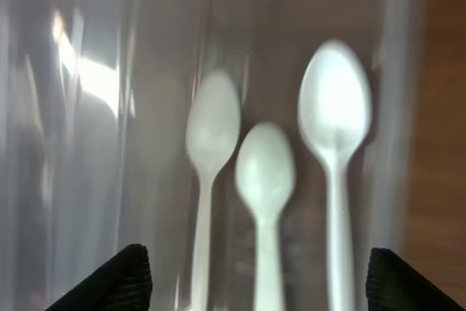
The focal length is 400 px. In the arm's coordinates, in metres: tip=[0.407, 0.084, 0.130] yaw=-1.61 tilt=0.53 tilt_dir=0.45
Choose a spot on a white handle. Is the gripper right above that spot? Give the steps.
White handle: at (270, 306)
Spot straight below the gripper: (324, 185)
Gap right in the picture ≈ -0.032 m
Gap up in the picture ≈ -0.074 m
Picture right, in the arm's axes = (cos(yaw), sin(yaw)) = (cos(-1.61), sin(-1.61)) = (-0.039, -0.999)
Picture up, in the arm's axes = (-sin(yaw), cos(yaw)) = (0.999, -0.039)
Move = gap right * picture right + gap up * picture up = -0.032 * (-0.039, -0.999) + (-0.074) * (0.999, -0.039) = (-0.073, 0.035) m
Goal = tip + move = (0.407, 0.084) + (-0.073, 0.035) = (0.334, 0.119) m
Length of the move = sqrt((-0.073)^2 + 0.035^2) = 0.081 m
Lined up (within 0.02 m)? 0.081 >= 0.02, so no
